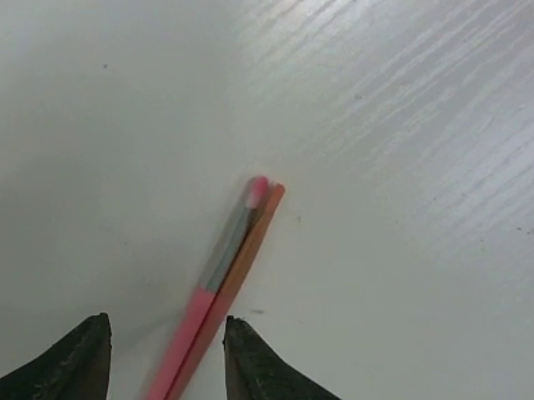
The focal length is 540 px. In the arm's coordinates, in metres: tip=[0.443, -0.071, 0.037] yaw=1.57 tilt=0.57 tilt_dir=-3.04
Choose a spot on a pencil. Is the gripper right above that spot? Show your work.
Pencil: at (247, 253)
Spot straight below the gripper: (174, 295)
Offset right in the image ≈ 0.023 m
Offset up in the image ≈ 0.015 m
Image right, in the arm's axes = (cos(yaw), sin(yaw)) = (cos(1.57), sin(1.57)) = (0.001, 1.000)
Image up, in the arm's axes = (-sin(yaw), cos(yaw)) = (-1.000, 0.001)
Move = offset right * image right + offset up * image up = 0.023 * (0.001, 1.000) + 0.015 * (-1.000, 0.001) = (-0.015, 0.023) m
Goal = tip + move = (0.443, -0.071) + (-0.015, 0.023) = (0.428, -0.048) m
Distance to move = sqrt((-0.015)^2 + 0.023^2) = 0.027 m
Lined up (within 0.02 m)? 0.027 >= 0.02, so no
